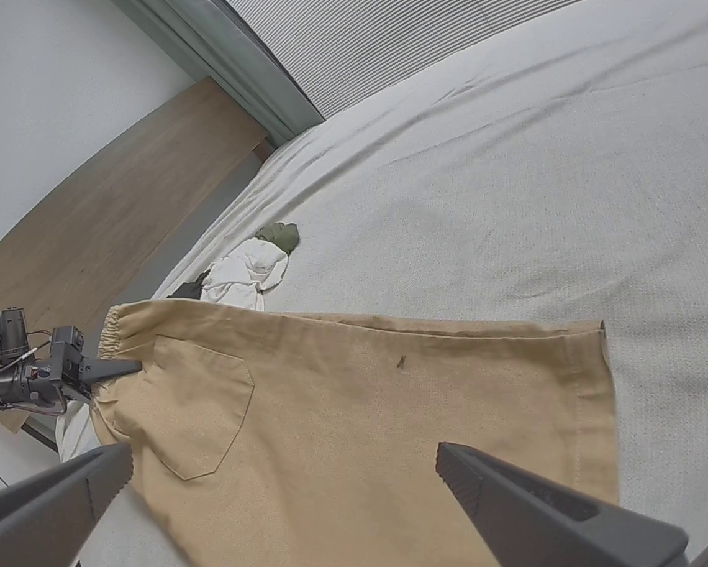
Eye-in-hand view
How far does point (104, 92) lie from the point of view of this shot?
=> 884 mm
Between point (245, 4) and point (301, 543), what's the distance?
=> 1592 mm
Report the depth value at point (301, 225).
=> 579 mm
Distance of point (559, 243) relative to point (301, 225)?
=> 433 mm
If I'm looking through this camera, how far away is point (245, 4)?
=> 1005 mm
